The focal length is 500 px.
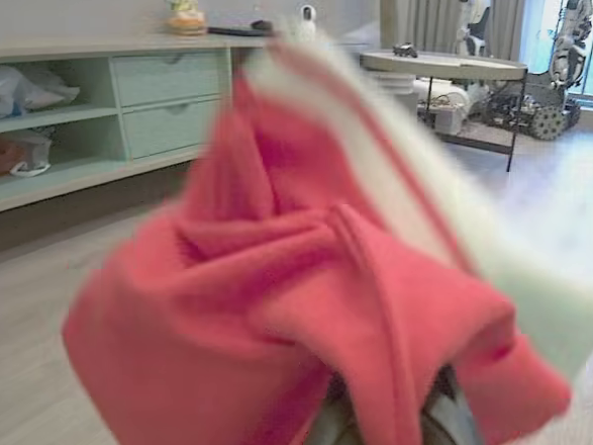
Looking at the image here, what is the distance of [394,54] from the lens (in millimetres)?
2443

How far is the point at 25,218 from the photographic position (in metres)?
1.73

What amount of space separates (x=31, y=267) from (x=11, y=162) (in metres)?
0.30

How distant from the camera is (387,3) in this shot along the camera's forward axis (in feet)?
9.02

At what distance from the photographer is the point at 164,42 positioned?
1.56 metres

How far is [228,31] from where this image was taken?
7.101 ft

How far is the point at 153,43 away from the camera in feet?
5.04

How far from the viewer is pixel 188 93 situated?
170.8 cm

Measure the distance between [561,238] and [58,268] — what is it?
4.772ft

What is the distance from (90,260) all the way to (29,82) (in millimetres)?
482

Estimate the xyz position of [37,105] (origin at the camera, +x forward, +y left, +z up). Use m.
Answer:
(1.488, 0.678, 0.309)

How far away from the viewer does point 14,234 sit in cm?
162.1

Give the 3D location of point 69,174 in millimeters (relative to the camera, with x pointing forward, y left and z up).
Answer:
(1528, 618, 130)

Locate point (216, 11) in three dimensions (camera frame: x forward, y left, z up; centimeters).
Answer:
(226.4, 32.7, 89.7)

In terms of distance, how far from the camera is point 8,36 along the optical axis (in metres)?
1.66
